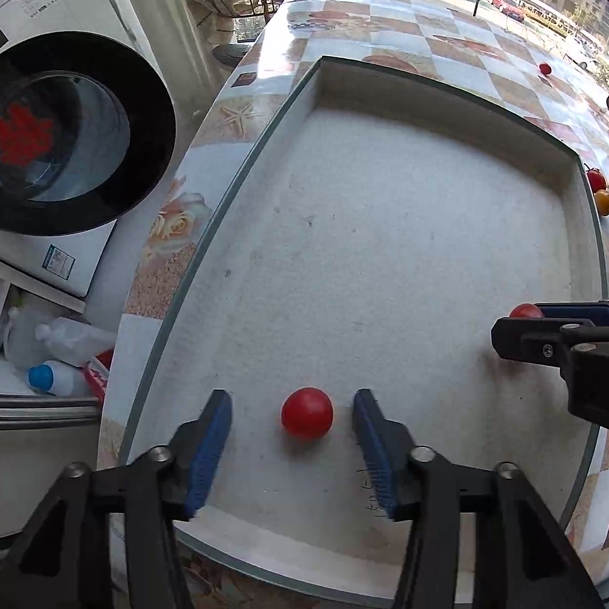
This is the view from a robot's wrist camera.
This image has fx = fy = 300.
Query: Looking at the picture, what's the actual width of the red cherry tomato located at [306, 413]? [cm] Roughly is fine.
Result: The red cherry tomato located at [306, 413]: about 2 cm.
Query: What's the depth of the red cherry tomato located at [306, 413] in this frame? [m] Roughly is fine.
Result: Somewhere near 0.11 m.
